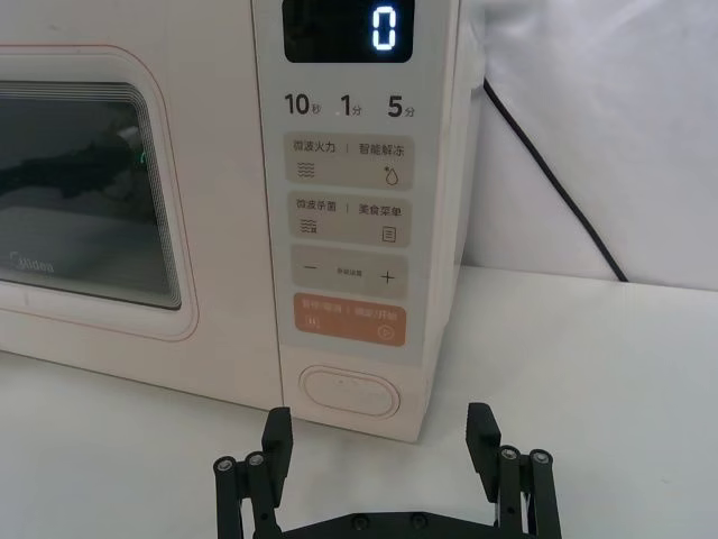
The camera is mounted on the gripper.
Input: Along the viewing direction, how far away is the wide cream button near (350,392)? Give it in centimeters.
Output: 24.7 cm
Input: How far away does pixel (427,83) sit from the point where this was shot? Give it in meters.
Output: 0.171 m
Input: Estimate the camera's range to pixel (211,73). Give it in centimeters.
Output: 19.4 cm
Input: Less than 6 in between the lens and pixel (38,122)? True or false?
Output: False
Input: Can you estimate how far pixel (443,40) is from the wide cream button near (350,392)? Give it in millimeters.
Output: 178 mm
